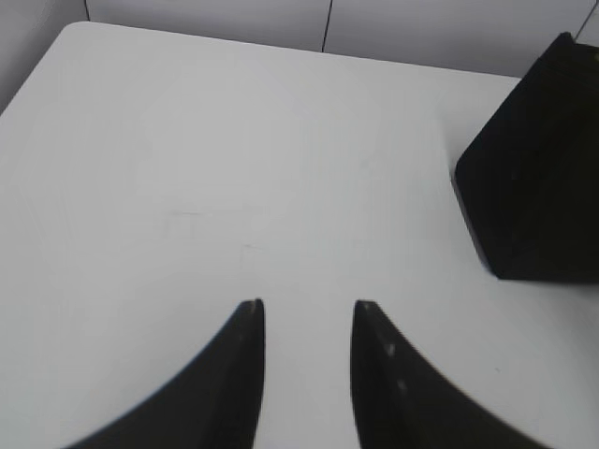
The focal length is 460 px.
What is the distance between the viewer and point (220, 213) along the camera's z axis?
1.375 feet

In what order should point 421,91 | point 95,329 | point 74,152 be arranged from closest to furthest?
point 95,329 < point 74,152 < point 421,91

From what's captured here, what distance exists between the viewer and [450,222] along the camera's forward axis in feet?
1.458

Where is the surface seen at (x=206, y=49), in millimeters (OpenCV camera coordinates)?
(-129, -216, 615)

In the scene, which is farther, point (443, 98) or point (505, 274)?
point (443, 98)

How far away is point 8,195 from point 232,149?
205 millimetres

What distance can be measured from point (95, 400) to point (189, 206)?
0.178 meters

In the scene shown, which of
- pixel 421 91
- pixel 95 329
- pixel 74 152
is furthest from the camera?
pixel 421 91

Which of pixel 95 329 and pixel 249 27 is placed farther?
pixel 249 27

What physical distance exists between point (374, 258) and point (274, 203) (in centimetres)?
10.8

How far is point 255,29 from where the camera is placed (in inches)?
26.20

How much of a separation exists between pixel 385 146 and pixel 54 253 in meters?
0.341

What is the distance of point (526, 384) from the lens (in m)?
0.340

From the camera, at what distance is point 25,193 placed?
1.331ft

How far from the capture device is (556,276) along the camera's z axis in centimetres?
40.0

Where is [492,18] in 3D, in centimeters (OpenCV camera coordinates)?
(27.6, -28.1, 67.5)

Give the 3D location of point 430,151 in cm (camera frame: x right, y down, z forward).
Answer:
(14.4, -6.8, 51.7)

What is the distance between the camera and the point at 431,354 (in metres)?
0.350

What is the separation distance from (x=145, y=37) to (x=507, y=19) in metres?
0.514

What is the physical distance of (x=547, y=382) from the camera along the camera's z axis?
343mm

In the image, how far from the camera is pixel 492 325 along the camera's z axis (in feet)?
1.219

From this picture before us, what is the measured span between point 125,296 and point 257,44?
16.65 inches
